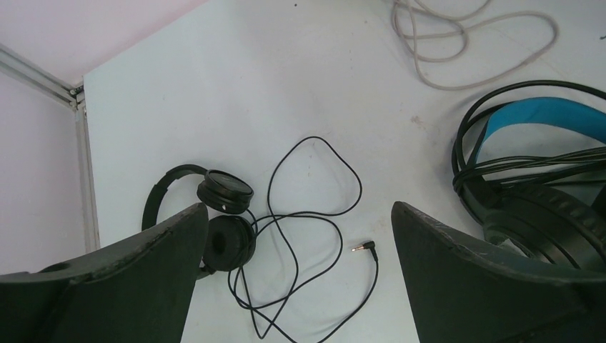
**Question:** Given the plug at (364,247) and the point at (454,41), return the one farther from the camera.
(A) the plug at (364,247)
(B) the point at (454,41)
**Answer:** (B)

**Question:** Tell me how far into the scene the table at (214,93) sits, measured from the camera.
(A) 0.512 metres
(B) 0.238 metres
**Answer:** (A)

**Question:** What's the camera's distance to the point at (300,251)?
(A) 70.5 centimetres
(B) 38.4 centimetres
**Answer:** (B)

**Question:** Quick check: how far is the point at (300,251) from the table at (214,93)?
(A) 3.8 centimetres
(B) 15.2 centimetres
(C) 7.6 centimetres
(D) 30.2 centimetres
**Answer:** (D)

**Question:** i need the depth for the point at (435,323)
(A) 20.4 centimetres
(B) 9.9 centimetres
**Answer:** (B)

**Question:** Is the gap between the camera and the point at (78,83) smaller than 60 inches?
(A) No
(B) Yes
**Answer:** (B)

